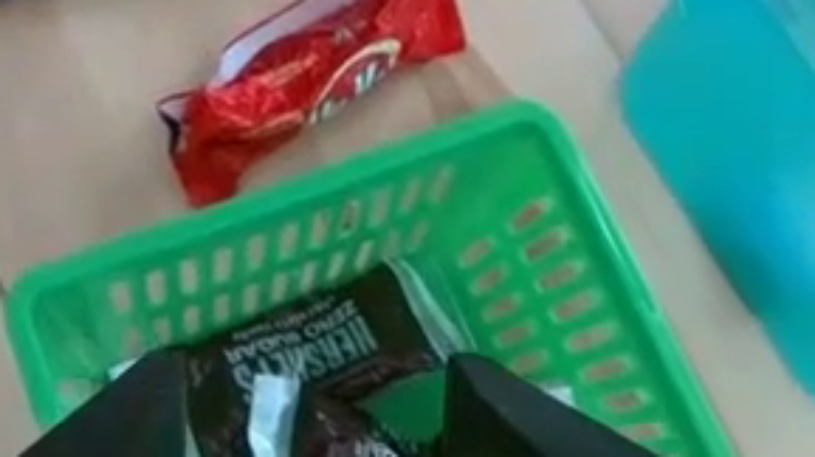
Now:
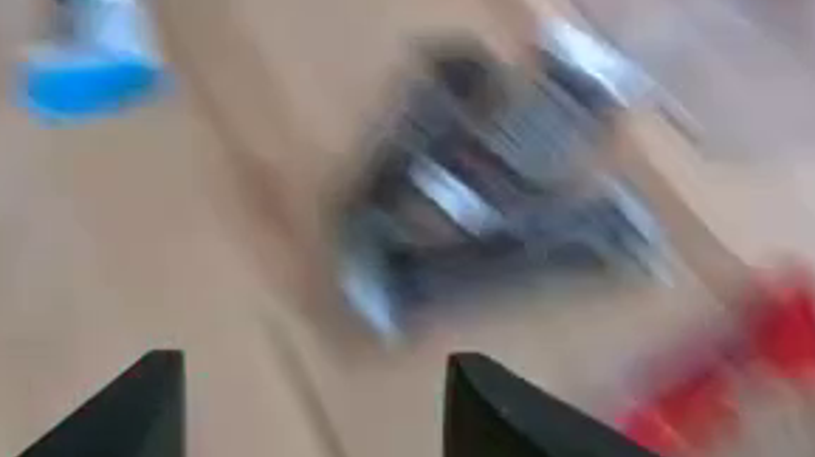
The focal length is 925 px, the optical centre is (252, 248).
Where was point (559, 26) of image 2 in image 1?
out of view
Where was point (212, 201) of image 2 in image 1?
out of view
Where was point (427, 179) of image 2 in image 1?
out of view
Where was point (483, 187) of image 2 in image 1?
out of view
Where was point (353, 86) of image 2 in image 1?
out of view
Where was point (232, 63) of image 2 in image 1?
out of view
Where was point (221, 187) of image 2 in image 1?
out of view
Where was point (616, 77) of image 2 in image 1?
out of view
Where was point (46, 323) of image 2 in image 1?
out of view
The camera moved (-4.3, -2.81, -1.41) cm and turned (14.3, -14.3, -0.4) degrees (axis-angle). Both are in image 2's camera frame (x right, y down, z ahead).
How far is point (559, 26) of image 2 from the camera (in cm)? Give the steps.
Same point in image 1: out of view, so can't triangulate
Depth by eye ~ 32.0 cm
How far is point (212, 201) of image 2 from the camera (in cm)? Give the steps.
Same point in image 1: out of view, so can't triangulate
Depth by eye ~ 30.2 cm
